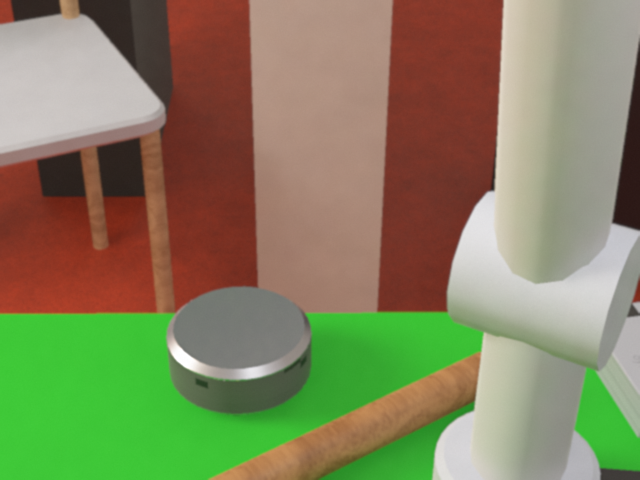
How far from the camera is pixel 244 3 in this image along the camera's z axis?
302.1 cm

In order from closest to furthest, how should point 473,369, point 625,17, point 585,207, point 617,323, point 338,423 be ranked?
point 625,17
point 585,207
point 617,323
point 338,423
point 473,369

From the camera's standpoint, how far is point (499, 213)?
434mm

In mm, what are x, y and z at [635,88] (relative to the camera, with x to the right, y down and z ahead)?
(533, -256, 1777)

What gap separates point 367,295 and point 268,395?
3.695 feet

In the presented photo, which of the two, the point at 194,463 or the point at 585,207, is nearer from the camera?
the point at 585,207

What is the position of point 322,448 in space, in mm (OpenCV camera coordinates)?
(1, 109, 552)

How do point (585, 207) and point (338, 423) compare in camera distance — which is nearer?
point (585, 207)

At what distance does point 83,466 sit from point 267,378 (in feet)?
0.362

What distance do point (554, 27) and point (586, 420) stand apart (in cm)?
31.3

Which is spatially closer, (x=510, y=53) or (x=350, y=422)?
(x=510, y=53)

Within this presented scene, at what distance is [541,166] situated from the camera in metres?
0.398

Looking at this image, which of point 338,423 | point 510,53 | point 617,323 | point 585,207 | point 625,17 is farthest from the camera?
point 338,423

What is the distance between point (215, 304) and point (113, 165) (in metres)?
1.517

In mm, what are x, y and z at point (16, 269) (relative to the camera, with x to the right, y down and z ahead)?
(-558, 54, 1933)

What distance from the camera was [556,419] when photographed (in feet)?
1.594

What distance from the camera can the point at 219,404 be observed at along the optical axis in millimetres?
596

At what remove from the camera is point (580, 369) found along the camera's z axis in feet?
1.564

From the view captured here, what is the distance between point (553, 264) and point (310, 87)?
110.6cm

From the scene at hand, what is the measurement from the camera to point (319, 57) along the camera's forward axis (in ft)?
4.859

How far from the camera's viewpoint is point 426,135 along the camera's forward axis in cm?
237.3

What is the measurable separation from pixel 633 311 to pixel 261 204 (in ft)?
3.329

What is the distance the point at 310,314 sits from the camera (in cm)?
68.4
